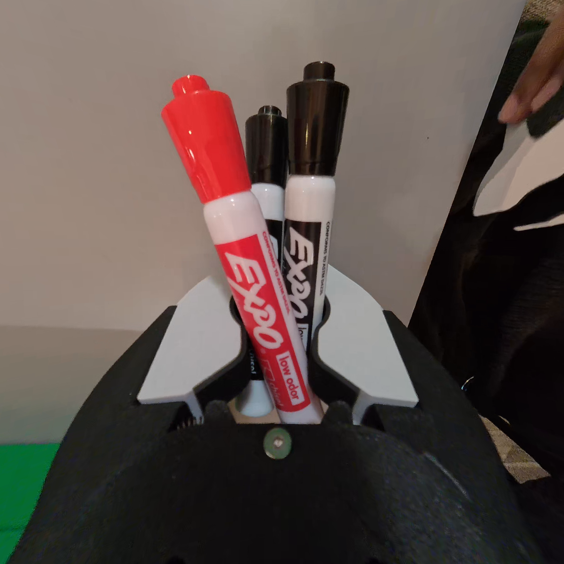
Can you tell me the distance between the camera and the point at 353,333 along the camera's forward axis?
0.269 ft

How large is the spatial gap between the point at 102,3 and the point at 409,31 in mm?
144

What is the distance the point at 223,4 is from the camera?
0.108m

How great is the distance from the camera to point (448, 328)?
24.1 centimetres

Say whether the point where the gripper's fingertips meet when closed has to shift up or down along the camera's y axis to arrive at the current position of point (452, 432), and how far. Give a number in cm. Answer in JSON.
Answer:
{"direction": "down", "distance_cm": 4.4}

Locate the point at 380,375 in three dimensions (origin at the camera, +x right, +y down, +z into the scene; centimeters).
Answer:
(2.8, 2.7, 6.8)

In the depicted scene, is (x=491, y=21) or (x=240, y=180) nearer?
(x=240, y=180)

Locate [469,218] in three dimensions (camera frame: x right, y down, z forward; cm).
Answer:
(16.5, -5.6, 20.8)

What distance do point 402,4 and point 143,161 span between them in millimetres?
151

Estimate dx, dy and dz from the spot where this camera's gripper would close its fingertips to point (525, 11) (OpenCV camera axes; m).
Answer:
(0.778, -0.853, 0.608)

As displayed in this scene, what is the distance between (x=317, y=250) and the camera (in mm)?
81

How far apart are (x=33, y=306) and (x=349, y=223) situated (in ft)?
0.627

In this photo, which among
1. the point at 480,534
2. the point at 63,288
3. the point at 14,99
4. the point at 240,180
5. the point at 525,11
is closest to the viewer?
the point at 480,534

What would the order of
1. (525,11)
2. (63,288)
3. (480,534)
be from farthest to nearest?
1. (525,11)
2. (63,288)
3. (480,534)

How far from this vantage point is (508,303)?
0.663 feet

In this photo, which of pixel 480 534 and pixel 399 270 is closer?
pixel 480 534

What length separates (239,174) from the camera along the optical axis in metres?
0.063

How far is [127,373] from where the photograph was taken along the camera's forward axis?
2.69 inches

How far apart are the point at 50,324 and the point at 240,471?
0.160 metres

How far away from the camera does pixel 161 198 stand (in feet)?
0.421

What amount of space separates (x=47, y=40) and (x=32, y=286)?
11.7cm

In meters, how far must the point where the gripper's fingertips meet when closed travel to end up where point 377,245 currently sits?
0.067

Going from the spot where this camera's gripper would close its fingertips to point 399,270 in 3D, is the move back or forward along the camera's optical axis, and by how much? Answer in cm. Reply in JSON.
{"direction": "forward", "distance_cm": 1.8}

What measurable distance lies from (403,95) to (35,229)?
209 mm

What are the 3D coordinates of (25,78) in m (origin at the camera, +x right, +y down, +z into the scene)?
(-0.114, -0.091, 0.105)

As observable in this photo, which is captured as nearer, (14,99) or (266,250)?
(266,250)

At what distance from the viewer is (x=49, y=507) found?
0.145ft
